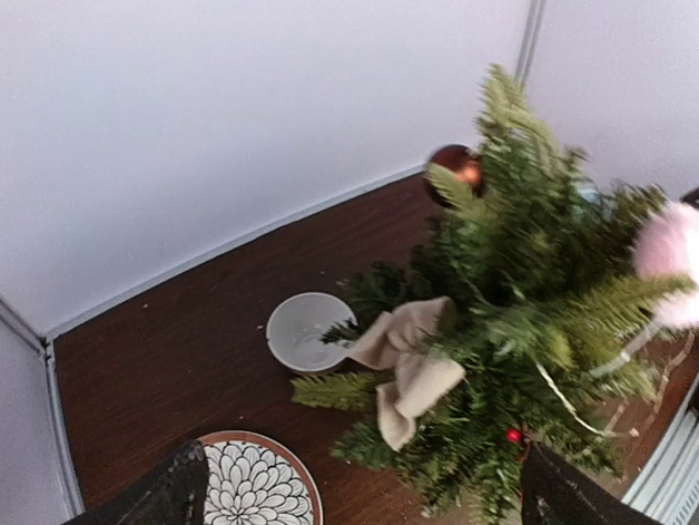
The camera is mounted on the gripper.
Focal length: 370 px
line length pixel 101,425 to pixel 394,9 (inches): 31.6
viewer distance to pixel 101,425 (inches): 16.9
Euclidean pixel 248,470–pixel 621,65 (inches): 38.6
